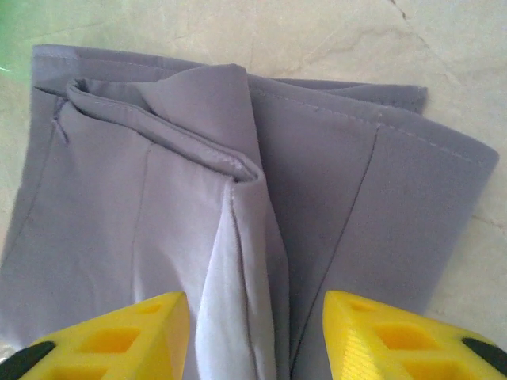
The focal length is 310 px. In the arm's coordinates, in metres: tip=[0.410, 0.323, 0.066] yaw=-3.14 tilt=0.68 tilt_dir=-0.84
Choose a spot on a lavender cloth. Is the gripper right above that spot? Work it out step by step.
Lavender cloth: pixel (252, 194)
Spot straight below the gripper: (297, 280)
Error right in the image: about -0.007 m
Error up in the image: about 0.035 m
Image right, in the arm's axes = (cos(yaw), sin(yaw)) = (cos(-3.14), sin(-3.14)) = (-1.000, -0.002)
Image up, in the arm's axes = (-sin(yaw), cos(yaw)) = (0.002, -1.000)
Move = error right * image right + error up * image up = -0.007 * (-1.000, -0.002) + 0.035 * (0.002, -1.000) = (0.007, -0.035) m
New position = tip + move = (0.410, 0.323) + (0.007, -0.035) = (0.417, 0.288) m
Distance to move = sqrt(0.007^2 + (-0.035)^2) = 0.036 m
Lined up (within 0.02 m)? 0.036 >= 0.02, so no
